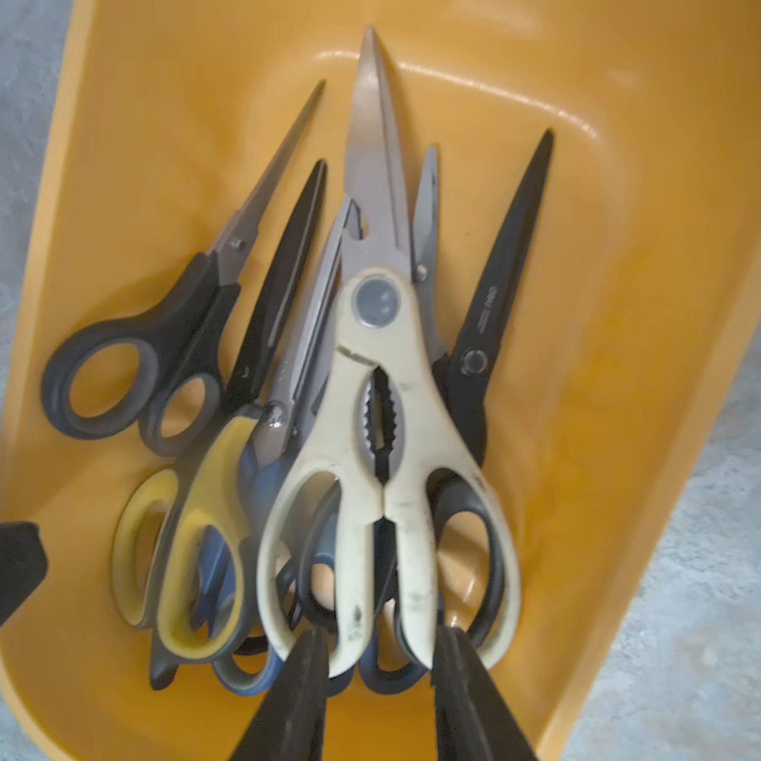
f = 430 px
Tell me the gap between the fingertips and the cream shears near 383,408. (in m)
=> 0.065
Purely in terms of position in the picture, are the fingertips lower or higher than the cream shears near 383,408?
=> lower
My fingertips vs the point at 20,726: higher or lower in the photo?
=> higher
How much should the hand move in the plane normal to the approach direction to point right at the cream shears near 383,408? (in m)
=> 0.002 left, then 0.021 up
